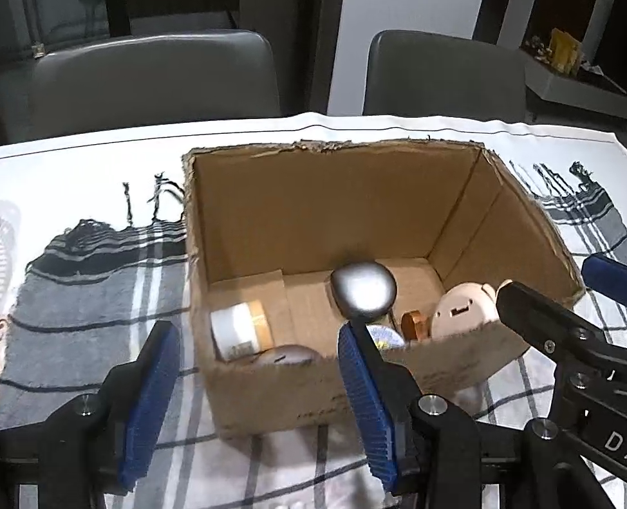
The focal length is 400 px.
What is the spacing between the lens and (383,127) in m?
0.561

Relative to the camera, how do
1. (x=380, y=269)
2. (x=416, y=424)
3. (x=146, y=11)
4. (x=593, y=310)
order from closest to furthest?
1. (x=416, y=424)
2. (x=380, y=269)
3. (x=593, y=310)
4. (x=146, y=11)

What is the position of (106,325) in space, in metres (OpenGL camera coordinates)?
(-0.176, -0.064, -0.305)

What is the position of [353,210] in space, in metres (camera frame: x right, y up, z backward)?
(0.032, 0.034, -0.309)

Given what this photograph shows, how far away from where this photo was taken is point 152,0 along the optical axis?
2405 mm

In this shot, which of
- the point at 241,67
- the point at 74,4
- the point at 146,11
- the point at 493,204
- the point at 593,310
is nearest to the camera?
the point at 493,204

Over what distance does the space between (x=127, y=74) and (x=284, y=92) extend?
1254mm

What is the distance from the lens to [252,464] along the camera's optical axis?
0.258m

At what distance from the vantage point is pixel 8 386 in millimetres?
242

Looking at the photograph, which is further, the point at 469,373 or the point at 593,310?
the point at 593,310

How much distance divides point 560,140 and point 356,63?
915 millimetres

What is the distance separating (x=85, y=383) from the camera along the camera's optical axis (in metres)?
0.269

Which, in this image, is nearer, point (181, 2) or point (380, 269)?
point (380, 269)

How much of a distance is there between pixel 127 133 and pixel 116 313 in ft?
0.942

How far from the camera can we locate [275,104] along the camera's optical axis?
536 millimetres

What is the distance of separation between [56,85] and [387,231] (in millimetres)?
479

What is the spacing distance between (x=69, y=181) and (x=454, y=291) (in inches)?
17.21

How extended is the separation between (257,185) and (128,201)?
0.216 m

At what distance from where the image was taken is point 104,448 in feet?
0.217

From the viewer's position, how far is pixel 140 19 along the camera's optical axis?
2489 millimetres

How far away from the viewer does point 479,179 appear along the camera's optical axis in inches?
11.88

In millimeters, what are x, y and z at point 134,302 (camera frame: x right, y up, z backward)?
(-157, -44, -324)

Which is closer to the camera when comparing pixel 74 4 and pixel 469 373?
pixel 469 373
